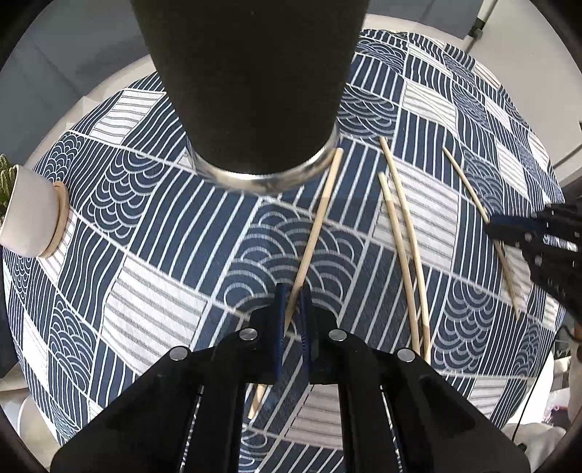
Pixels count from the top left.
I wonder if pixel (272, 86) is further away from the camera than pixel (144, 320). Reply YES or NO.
NO
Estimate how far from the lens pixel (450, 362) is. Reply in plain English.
Depth: 12.0 cm.
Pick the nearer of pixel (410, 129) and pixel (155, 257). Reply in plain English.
That would be pixel (155, 257).
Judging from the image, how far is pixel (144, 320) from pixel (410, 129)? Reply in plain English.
It comes to 26.8 cm.
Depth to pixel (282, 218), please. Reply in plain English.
14.3 cm, roughly.
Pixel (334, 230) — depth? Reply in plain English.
I'd say 14.2 cm.
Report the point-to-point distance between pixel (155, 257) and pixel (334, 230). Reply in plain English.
I'd say 12.2 cm.
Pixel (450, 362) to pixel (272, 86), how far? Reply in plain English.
Estimated: 21.0 cm.
